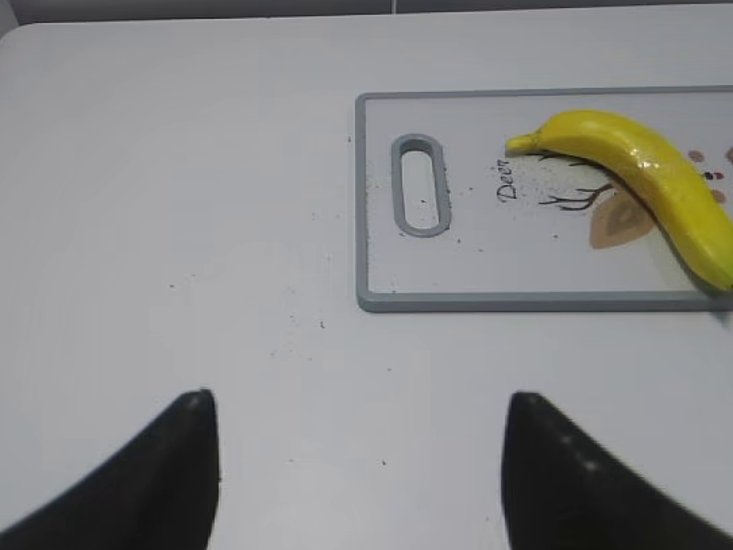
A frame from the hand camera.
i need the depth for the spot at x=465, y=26 24.9 inches
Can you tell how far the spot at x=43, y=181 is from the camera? 19.7 inches
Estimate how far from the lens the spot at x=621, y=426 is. 14.6 inches
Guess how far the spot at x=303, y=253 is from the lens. 17.8 inches
